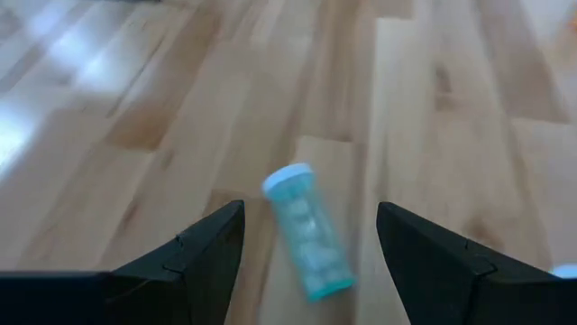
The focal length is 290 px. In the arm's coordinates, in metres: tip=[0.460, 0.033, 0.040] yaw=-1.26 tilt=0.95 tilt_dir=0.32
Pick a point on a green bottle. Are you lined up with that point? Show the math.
Green bottle: pixel (307, 232)
Spot straight below the gripper: (313, 248)
Gap right in the image ~ -0.003 m
Gap up in the image ~ 0.008 m
Image right, in the arm's axes = (cos(yaw), sin(yaw)) = (cos(-1.26), sin(-1.26)) = (0.306, -0.952)
Image up, in the arm's axes = (-sin(yaw), cos(yaw)) = (0.952, 0.306)
Move = gap right * image right + gap up * image up = -0.003 * (0.306, -0.952) + 0.008 * (0.952, 0.306) = (0.007, 0.005) m
New position = tip + move = (0.460, 0.033) + (0.007, 0.005) = (0.467, 0.038) m
Distance to move = sqrt(0.007**2 + 0.005**2) = 0.009 m
Lined up (within 0.02 m)? 0.009 < 0.02, so yes
